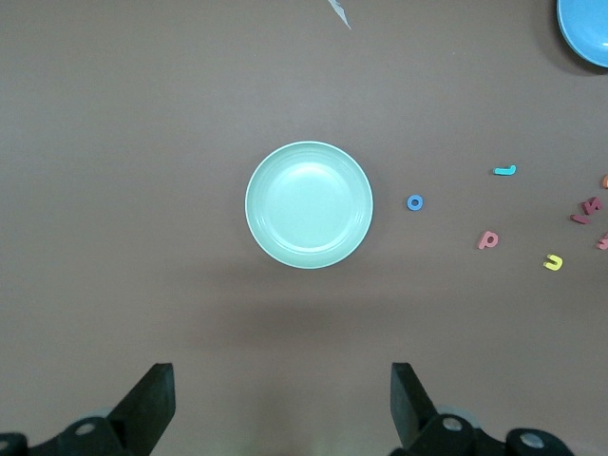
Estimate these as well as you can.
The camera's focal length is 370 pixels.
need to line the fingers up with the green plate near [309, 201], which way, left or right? right
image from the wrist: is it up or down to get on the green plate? up
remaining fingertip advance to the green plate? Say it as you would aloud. four hundred twenty-eight millimetres
